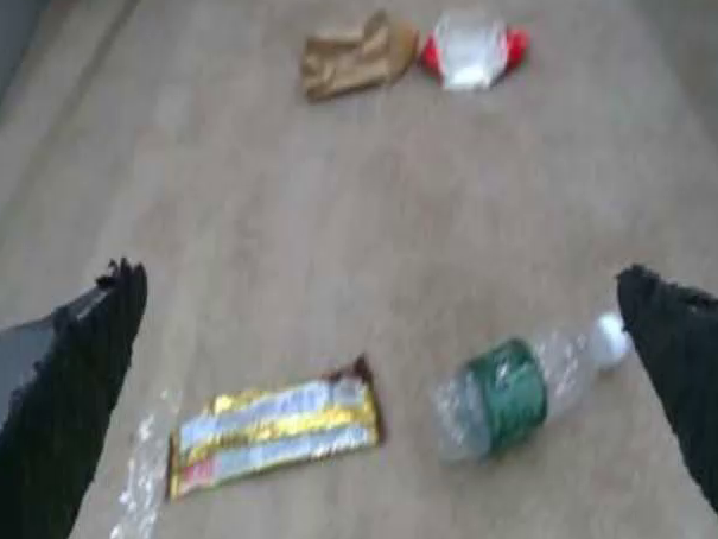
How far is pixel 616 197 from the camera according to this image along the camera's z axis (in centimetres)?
64.6

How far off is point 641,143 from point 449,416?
40.2 cm

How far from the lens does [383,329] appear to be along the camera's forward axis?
0.59 m

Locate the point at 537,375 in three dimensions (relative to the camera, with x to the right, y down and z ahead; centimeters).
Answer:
(14.1, 6.3, 46.1)

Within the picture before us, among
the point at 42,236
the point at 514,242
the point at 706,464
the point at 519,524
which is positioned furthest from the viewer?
the point at 42,236

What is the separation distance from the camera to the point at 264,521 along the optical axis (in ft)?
1.61

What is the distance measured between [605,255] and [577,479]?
0.20m

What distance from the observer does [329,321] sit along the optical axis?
0.61 metres

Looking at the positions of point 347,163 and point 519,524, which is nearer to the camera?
point 519,524

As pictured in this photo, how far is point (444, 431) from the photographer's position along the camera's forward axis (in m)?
0.46

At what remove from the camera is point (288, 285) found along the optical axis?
25.72 inches

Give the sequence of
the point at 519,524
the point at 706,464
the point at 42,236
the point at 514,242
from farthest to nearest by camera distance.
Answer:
1. the point at 42,236
2. the point at 514,242
3. the point at 519,524
4. the point at 706,464

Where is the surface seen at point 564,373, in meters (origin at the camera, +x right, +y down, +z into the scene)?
(0.169, 0.064, 0.479)

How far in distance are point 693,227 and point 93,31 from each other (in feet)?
3.74

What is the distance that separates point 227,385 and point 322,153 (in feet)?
1.01

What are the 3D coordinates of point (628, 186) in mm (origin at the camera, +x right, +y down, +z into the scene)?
(299, -69, 653)

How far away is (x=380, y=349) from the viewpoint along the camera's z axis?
1.899ft

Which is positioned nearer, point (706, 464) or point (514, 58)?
point (706, 464)

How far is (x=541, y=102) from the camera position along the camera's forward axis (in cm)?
77.3

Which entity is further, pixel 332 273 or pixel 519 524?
pixel 332 273

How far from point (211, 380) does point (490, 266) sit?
306mm

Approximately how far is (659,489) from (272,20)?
0.87 m

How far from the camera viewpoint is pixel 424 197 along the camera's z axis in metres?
0.70
